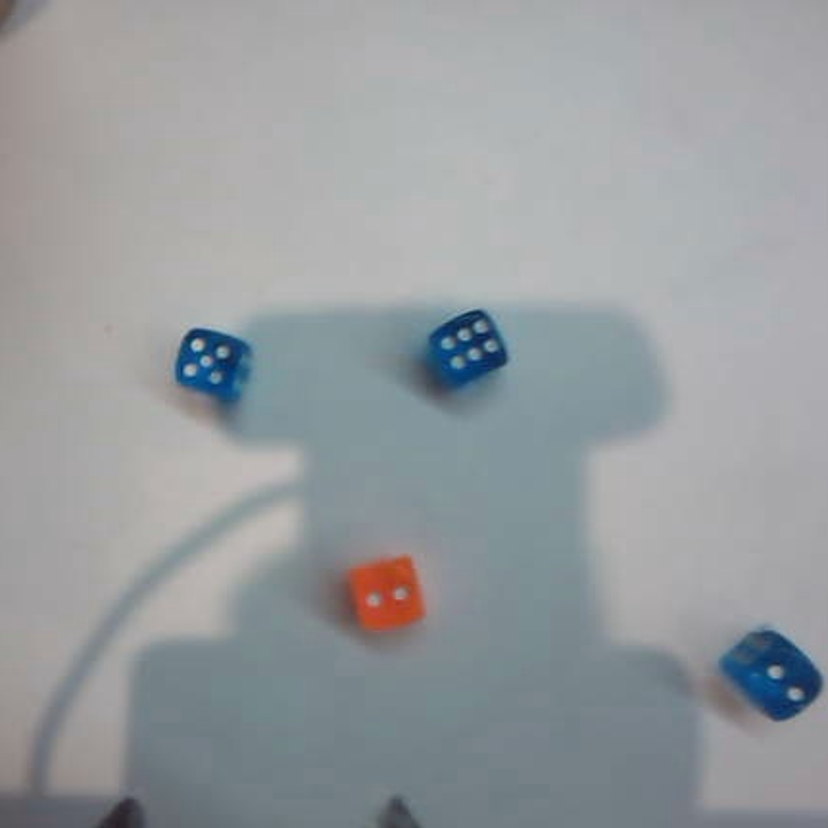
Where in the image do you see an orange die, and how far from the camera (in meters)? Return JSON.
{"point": [387, 594], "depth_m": 0.159}
